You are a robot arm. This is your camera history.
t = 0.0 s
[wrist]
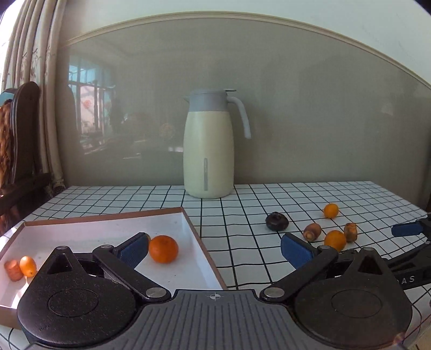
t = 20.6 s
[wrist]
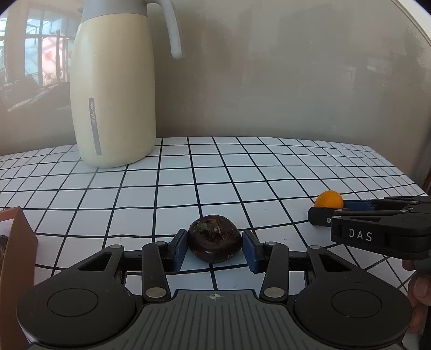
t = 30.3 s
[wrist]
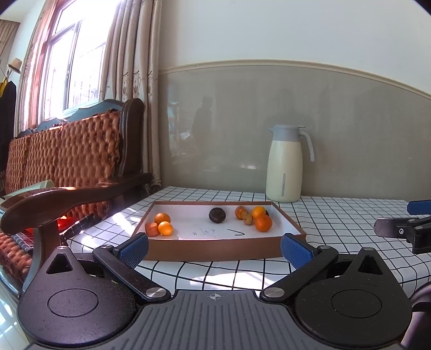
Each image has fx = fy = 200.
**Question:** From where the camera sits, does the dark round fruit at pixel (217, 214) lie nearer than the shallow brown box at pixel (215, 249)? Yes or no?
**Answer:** No.

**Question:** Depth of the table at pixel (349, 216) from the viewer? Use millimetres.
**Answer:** Roughly 534 mm.

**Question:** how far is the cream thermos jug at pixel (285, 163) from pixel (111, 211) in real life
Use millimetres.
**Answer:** Roughly 675 mm.

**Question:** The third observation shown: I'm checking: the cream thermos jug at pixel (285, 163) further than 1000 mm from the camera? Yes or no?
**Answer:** No.

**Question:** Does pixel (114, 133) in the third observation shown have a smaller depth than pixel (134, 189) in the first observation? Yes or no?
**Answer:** No.

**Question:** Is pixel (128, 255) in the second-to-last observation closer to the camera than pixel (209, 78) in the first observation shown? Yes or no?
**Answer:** Yes.

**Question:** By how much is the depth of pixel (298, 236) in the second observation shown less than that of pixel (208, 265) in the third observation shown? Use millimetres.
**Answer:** 154 mm.

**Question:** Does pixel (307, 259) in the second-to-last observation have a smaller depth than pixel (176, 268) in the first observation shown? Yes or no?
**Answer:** Yes.

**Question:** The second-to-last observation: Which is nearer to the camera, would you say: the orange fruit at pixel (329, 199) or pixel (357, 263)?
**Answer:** Pixel (357, 263).

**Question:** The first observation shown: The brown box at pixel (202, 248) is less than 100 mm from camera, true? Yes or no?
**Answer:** No.

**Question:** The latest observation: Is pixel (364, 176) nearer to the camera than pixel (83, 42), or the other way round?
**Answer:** Pixel (364, 176).

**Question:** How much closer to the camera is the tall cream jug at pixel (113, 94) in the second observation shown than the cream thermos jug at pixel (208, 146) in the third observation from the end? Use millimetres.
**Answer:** 255 mm.

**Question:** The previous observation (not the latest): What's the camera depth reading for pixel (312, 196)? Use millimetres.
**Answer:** Roughly 242 mm.

